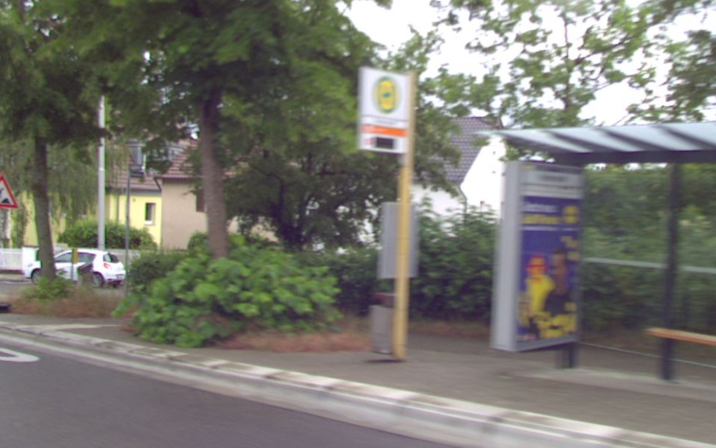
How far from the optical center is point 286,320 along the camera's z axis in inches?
450

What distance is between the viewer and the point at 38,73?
1658 centimetres

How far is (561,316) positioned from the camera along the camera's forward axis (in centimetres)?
897

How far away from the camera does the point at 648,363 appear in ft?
31.8

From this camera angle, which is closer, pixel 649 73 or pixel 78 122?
pixel 649 73

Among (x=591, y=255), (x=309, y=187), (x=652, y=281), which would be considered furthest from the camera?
(x=309, y=187)

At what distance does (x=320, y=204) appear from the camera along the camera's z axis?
2263 centimetres

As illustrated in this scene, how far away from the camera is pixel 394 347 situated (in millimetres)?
9473

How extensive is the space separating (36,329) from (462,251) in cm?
727

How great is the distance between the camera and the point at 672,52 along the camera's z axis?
63.3ft

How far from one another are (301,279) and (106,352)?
283 centimetres

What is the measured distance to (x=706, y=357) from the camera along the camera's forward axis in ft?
33.4

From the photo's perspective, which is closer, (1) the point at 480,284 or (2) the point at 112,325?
(1) the point at 480,284

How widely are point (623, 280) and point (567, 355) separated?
2652 mm

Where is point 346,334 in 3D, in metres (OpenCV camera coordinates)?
(-0.17, 1.56, 11.47)

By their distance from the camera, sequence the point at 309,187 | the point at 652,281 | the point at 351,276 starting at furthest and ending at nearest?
the point at 309,187 → the point at 351,276 → the point at 652,281

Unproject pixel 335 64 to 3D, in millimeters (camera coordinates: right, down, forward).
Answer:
(-403, -2872, 14642)

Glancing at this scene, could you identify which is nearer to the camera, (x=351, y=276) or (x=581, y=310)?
(x=581, y=310)

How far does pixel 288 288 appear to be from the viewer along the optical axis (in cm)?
1176

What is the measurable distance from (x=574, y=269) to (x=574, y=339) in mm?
804

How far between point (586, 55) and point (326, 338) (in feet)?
33.5

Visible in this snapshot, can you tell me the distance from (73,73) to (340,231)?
302 inches

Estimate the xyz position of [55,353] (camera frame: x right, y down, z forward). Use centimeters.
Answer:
(-450, 188, 1190)
